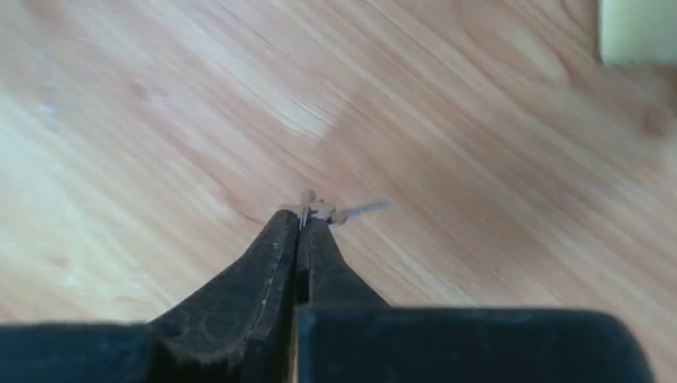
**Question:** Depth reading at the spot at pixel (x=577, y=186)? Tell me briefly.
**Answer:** It's 19.6 cm away.

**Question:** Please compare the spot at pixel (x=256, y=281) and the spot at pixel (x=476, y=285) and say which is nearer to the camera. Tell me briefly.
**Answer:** Going with the spot at pixel (x=256, y=281).

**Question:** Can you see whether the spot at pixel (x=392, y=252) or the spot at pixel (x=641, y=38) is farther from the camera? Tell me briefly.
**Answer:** The spot at pixel (x=392, y=252) is further away.

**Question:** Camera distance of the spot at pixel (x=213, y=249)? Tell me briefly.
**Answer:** About 23.0 cm.

